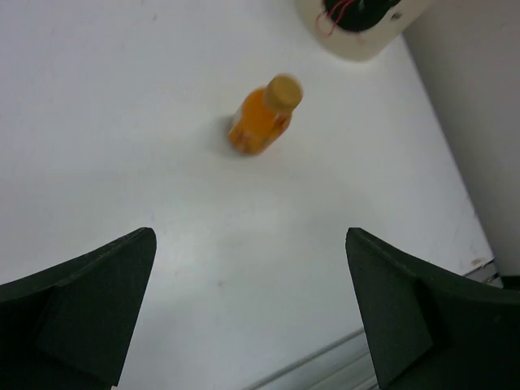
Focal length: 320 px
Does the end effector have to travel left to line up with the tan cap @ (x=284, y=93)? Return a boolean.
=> false
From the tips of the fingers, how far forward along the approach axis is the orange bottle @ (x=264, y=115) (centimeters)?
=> roughly 22 cm
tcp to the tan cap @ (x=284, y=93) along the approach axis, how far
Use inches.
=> roughly 9 in
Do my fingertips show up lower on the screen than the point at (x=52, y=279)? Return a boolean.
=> false
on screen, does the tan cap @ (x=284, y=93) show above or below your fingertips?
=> above
